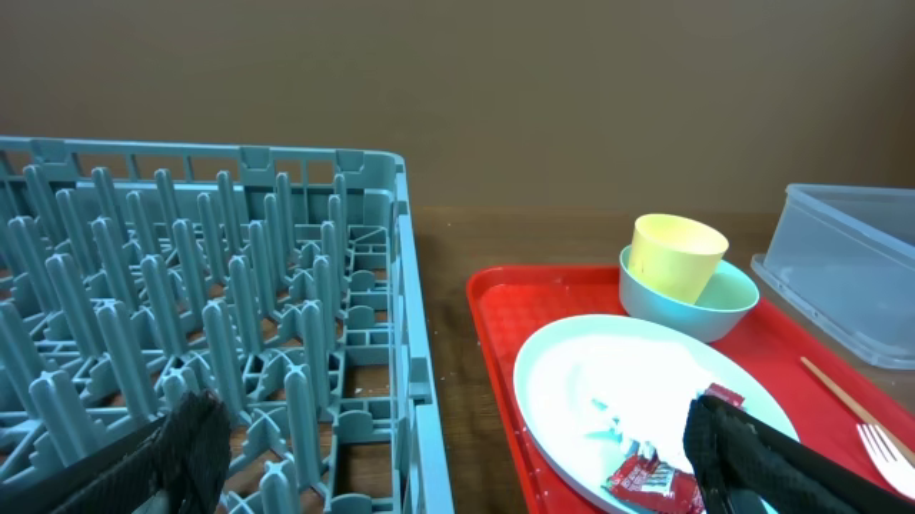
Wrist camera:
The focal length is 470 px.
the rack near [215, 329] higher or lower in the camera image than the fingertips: Higher
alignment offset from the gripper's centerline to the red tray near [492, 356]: 26 mm to the right, 151 mm down
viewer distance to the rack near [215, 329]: 259 mm
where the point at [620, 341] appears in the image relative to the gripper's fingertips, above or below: Above
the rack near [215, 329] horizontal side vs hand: Left
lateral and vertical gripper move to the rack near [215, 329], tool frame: 136 mm to the left, 78 mm down
